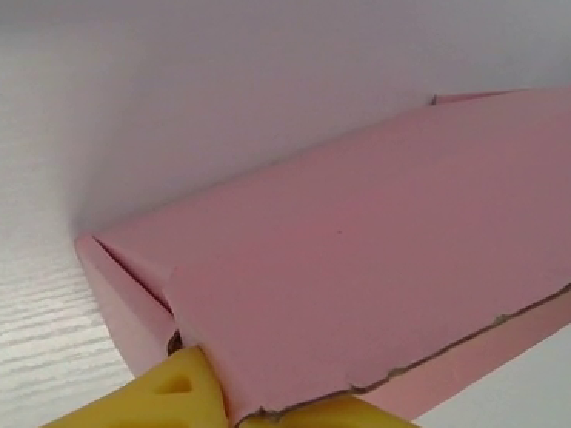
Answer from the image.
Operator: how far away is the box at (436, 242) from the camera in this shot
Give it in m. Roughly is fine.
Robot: Approx. 0.11m
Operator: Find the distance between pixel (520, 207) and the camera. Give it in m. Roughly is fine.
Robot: Approx. 0.12m
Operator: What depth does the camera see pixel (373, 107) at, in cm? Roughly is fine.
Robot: Approx. 24cm
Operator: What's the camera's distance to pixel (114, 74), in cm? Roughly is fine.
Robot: Approx. 19cm
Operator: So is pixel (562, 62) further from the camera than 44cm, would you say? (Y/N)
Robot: N
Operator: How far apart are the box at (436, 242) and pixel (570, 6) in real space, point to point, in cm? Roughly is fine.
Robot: Approx. 22cm
